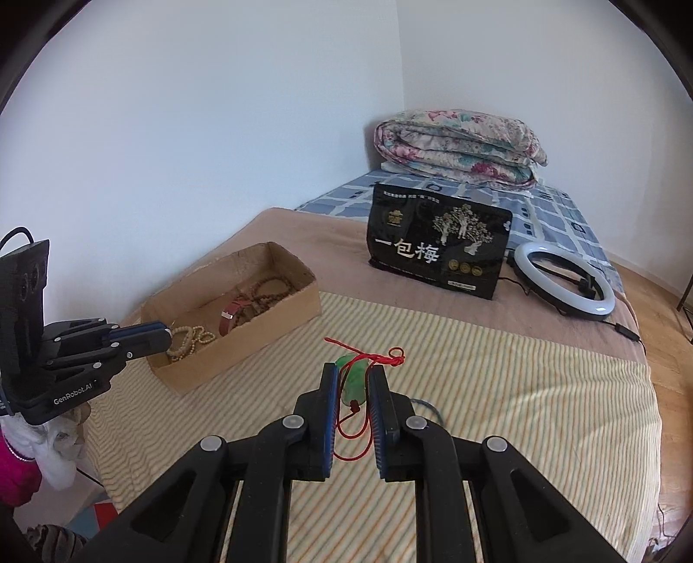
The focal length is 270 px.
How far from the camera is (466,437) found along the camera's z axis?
23.5cm

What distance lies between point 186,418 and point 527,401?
1.380 ft

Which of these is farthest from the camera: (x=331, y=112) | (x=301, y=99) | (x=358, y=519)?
(x=331, y=112)

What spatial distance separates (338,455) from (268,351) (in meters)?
0.175

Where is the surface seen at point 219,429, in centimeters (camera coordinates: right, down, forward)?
(-15.0, 15.1, 26.0)

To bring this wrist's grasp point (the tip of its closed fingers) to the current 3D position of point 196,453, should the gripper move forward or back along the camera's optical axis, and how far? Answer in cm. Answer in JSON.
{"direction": "back", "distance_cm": 6.9}

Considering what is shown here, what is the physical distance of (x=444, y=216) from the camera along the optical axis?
386 mm

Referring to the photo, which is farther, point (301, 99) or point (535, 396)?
point (301, 99)

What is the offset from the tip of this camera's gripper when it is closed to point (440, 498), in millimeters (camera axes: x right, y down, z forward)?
(21, 10, -81)

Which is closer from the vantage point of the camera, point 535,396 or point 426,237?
point 535,396

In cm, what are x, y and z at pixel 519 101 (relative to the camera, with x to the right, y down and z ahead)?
(92.4, -107.0, 89.8)

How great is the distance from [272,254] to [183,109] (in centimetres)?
41.2

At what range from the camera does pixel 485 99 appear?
0.997 metres

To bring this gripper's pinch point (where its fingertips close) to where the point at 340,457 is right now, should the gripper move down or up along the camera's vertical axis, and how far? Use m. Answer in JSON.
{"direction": "down", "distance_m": 0.118}

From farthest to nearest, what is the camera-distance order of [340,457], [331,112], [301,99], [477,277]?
[331,112]
[301,99]
[477,277]
[340,457]

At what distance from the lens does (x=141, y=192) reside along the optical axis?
39.4 centimetres

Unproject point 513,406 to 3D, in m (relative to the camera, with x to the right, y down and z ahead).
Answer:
(0.193, 0.122, 0.250)

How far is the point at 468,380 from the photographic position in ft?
0.943

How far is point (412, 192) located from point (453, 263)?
0.132 metres

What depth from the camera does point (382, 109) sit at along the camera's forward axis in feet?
3.548

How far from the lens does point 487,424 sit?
241 millimetres

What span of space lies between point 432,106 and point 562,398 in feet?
5.172

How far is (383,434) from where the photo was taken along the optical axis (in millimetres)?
75

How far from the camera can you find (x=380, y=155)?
47.08 inches

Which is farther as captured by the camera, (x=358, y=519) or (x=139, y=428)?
(x=139, y=428)

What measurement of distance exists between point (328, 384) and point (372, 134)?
4.204ft

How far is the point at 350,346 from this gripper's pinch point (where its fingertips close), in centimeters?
21.8
